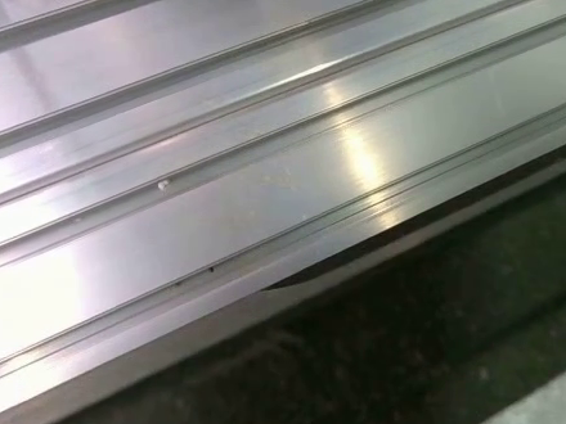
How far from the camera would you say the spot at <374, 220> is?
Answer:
approximately 216 mm
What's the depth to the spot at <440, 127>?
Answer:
approximately 226 mm
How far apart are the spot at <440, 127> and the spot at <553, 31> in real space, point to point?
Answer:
approximately 80 mm
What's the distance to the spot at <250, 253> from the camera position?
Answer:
approximately 212 mm
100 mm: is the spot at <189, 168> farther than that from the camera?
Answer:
yes
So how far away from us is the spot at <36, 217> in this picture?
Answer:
approximately 202 mm
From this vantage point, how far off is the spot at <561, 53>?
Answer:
approximately 237 mm
